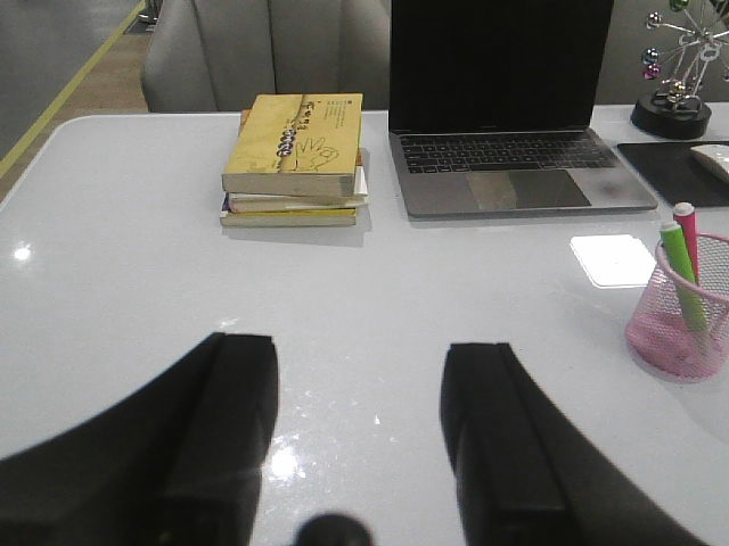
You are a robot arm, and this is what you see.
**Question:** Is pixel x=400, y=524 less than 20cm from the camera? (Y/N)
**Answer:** N.

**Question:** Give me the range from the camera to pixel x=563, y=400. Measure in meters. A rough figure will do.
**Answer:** Approximately 0.46m.

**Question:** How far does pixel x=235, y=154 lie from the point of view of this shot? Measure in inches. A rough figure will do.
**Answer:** Approximately 25in.

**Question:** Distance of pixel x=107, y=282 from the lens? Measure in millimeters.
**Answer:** Approximately 560mm.

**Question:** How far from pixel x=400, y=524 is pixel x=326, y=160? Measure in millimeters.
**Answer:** Approximately 381mm.

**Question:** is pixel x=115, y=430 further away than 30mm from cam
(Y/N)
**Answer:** Y.

